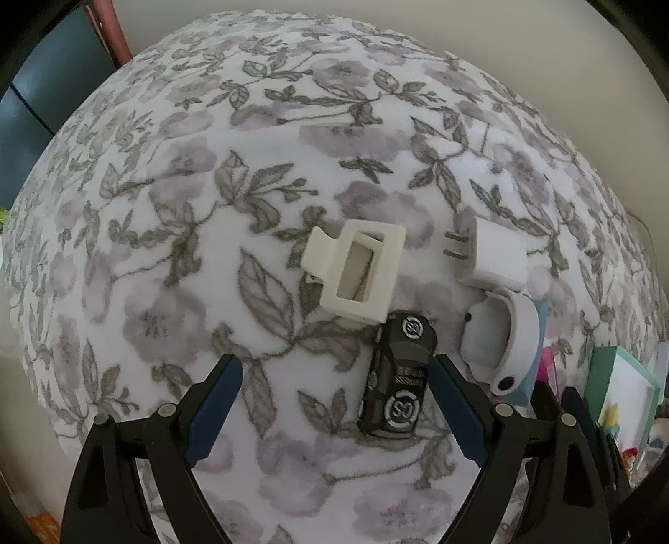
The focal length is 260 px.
Prompt: distance from camera to the surface at (198, 160)?
Response: Close to 6.4 inches.

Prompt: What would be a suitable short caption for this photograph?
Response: Gripper above small items on floral cloth

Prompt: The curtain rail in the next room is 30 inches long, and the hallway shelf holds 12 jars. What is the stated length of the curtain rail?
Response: 30 inches

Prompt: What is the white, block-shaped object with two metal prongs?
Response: A charger plug

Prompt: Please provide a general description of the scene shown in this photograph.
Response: A wide-angle view looks down on a surface covered with a pale floral cloth, on which several small objects are gathered towards the centre and right. The dark fingers of a gripper, fitted with blue pads, extend from the bottom of the frame.

